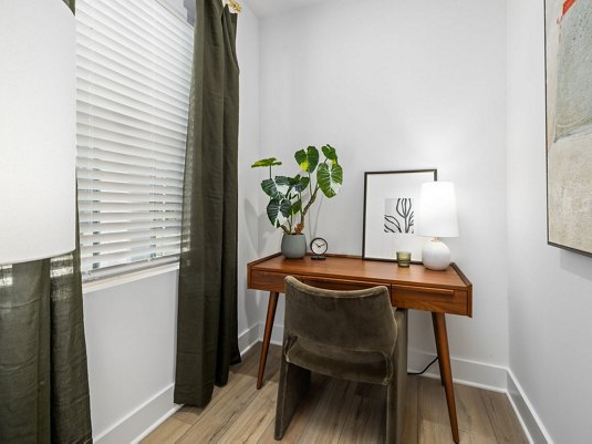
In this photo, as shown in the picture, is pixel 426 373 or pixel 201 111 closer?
pixel 201 111

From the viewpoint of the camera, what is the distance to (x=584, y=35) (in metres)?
0.89

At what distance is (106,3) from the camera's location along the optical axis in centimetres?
133

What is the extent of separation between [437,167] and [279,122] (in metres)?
1.23

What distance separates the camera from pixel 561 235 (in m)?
1.07

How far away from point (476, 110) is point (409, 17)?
78 cm

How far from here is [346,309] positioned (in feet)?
3.96

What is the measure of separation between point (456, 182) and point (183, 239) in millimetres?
1685

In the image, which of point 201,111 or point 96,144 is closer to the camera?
point 96,144

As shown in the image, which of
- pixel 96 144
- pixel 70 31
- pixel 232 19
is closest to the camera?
pixel 70 31

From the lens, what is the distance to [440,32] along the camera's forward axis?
6.35 feet

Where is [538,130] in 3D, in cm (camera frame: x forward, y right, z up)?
(135, 111, 42)

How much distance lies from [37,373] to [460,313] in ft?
5.38

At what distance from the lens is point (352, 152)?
7.17 ft

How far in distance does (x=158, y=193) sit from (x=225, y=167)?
1.44 feet

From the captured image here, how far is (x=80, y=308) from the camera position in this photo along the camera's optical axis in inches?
44.6

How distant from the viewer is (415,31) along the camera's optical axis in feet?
6.56

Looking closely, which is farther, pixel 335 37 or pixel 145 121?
pixel 335 37

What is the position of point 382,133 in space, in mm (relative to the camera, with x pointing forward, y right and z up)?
(2095, 604, 617)

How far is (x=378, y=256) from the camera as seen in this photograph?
2.05 m

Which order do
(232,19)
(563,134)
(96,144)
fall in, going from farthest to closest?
(232,19)
(96,144)
(563,134)

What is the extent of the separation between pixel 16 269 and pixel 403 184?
6.31 ft

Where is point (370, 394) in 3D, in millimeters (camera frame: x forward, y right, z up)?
(1780, 440, -1022)
